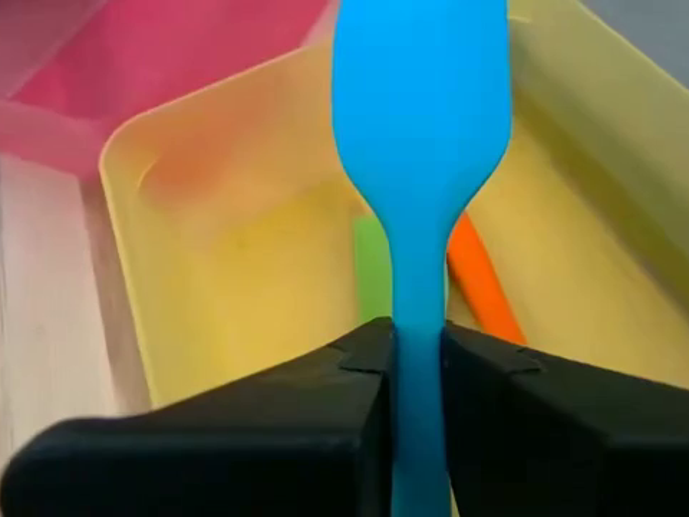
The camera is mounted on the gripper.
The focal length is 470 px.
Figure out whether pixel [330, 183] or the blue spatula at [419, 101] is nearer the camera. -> blue spatula at [419, 101]
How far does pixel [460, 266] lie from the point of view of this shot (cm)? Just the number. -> 19.3
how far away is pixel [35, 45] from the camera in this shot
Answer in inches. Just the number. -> 12.4
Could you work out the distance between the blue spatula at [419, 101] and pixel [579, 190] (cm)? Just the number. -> 14.5
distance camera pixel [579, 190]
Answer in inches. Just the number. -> 8.2
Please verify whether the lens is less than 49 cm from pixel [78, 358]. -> Yep
